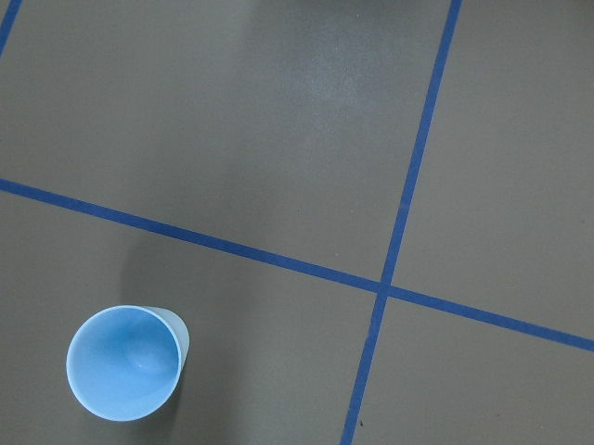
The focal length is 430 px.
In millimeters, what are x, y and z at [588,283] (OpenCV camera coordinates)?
(276, 59, 404)

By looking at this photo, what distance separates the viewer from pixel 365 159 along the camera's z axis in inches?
15.80

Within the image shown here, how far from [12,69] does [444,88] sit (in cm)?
40.3

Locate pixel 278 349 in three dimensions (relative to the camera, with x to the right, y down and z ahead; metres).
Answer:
(-0.016, 0.115, 0.381)

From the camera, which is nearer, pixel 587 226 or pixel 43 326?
pixel 43 326

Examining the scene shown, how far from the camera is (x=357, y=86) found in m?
0.407

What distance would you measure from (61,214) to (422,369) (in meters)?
0.352

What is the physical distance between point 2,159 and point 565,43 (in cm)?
54.7

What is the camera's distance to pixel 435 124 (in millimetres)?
408

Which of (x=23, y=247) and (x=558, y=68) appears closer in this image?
(x=23, y=247)

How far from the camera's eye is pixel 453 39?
417 mm

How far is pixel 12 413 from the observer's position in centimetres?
36.3

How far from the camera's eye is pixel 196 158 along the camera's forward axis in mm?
392

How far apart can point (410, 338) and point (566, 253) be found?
171mm

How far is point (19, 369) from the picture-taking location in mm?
367

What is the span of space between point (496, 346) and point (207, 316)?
0.264 metres

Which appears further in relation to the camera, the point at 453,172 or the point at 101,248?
the point at 453,172

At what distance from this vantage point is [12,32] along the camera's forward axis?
0.393 metres

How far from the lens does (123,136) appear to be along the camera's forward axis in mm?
390

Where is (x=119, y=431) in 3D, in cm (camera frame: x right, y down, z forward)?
(-15.3, 18.1, 36.7)

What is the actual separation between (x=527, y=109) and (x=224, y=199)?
1.000 feet
